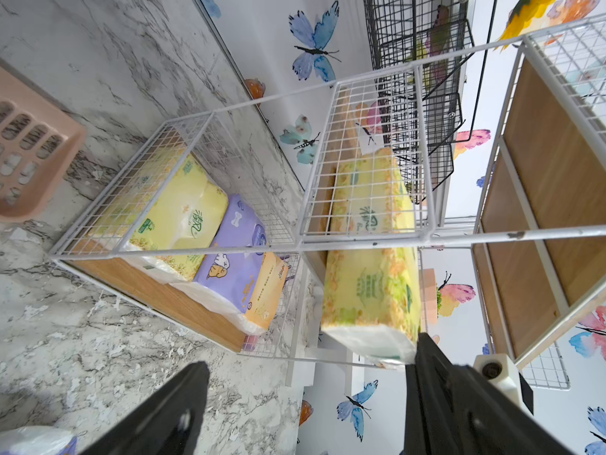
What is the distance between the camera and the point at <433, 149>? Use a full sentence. Looking through the camera, the point at <433, 149> is about 21.0 inches away.
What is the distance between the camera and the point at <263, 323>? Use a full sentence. Looking through the camera, the point at <263, 323> is about 17.1 inches away.
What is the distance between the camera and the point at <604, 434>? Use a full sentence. Looking through the camera, the point at <604, 434> is about 18.8 inches away.
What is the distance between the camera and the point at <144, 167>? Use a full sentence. Looking through the camera, the point at <144, 167> is about 11.8 inches away.
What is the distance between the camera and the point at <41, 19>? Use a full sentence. Looking through the camera, the point at <41, 19> is about 9.9 inches away.
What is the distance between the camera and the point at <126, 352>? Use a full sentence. Looking through the camera, the point at <126, 352> is about 11.8 inches away.
